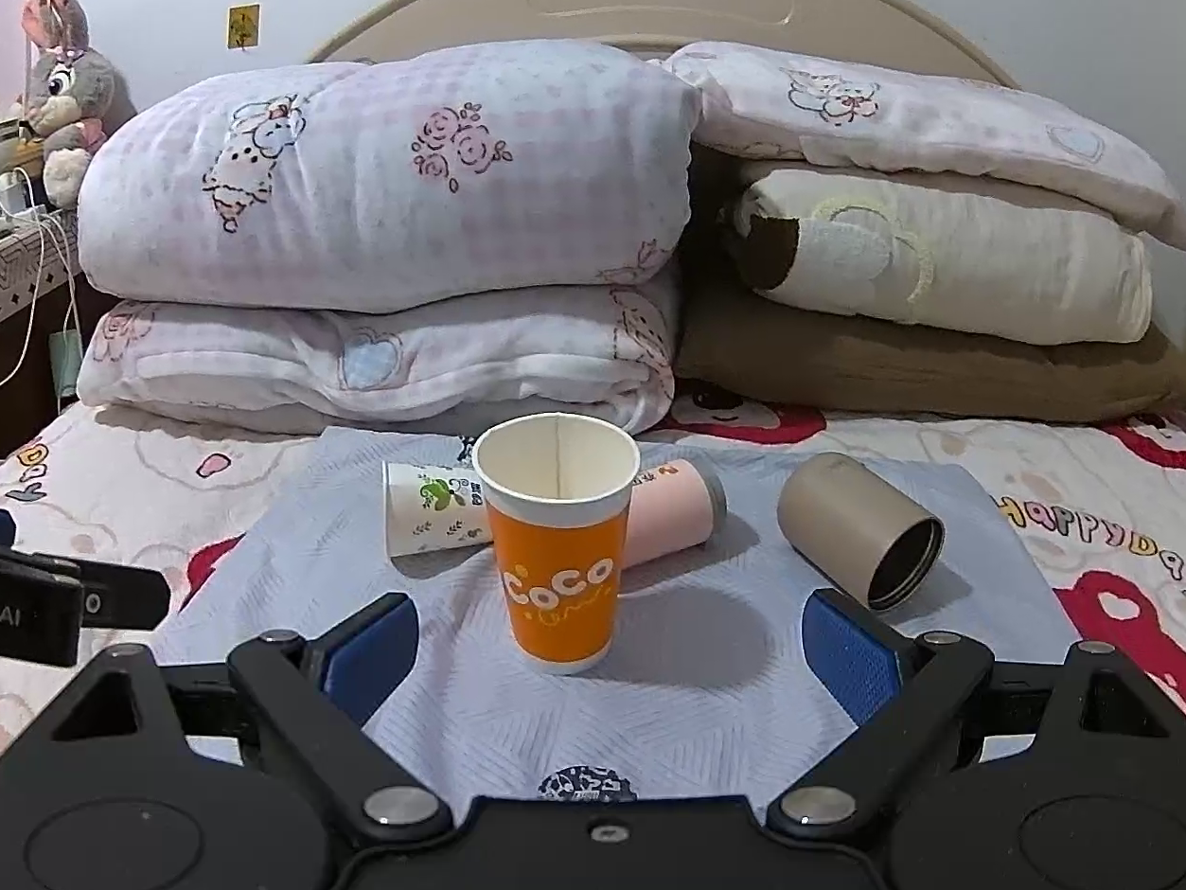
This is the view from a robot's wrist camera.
Need depth of the light blue cloth at (708,698) from the camera. Answer in a sentence.
I'd say 0.392 meters.
What gripper opening do I need for the orange paper cup at (556,475)? Tell me briefly.
Somewhere near 0.070 meters.
width of the beige cup at (844,519)? Tell me briefly.
About 0.074 meters.
depth of the orange paper cup at (556,475)
Tell me briefly.
Somewhere near 0.383 meters.
